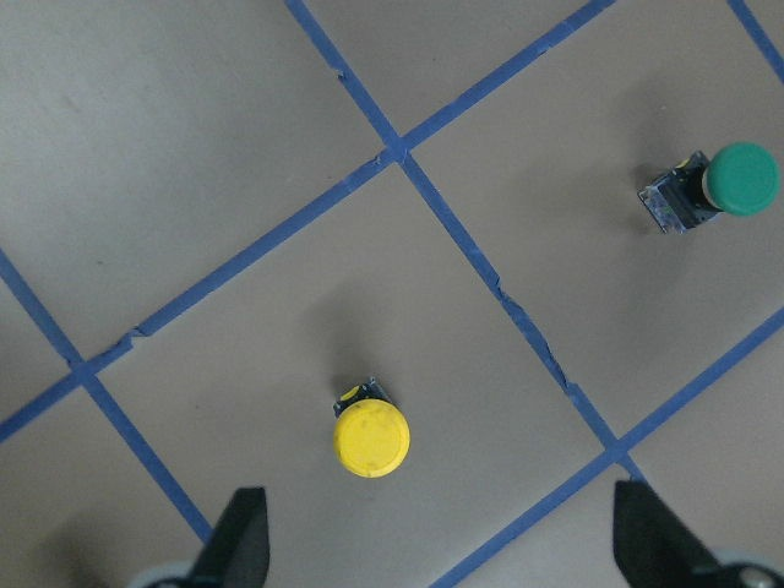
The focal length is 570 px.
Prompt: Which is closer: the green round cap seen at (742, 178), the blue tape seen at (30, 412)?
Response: green round cap

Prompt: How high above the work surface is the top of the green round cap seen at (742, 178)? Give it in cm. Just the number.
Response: 7.6

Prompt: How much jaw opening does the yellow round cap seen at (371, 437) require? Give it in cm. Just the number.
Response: 3.8

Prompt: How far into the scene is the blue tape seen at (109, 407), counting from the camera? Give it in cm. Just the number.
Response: 35.2

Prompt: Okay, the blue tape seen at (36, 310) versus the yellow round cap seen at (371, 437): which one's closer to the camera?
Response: yellow round cap

